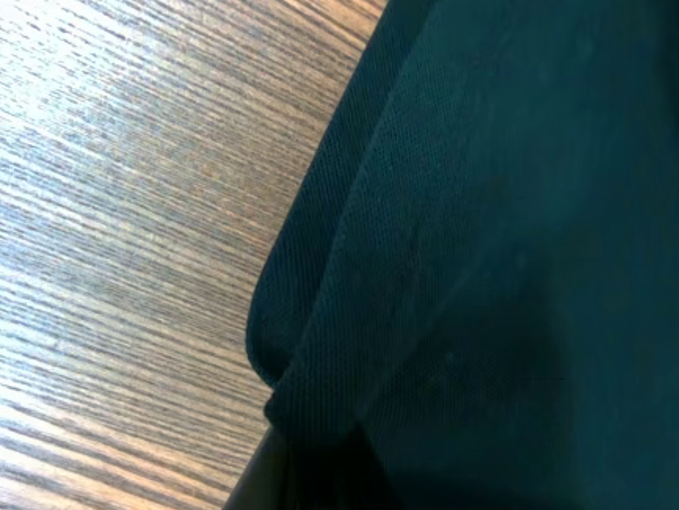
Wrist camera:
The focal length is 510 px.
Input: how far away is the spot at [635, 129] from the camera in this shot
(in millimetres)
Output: 148 millimetres
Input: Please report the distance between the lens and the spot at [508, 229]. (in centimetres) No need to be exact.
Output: 14 centimetres
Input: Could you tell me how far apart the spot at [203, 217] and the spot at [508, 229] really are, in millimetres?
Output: 84 millimetres
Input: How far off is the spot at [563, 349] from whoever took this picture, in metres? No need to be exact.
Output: 0.15 metres
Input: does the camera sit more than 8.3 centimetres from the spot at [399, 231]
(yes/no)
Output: yes
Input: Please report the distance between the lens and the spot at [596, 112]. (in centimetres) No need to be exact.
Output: 15 centimetres
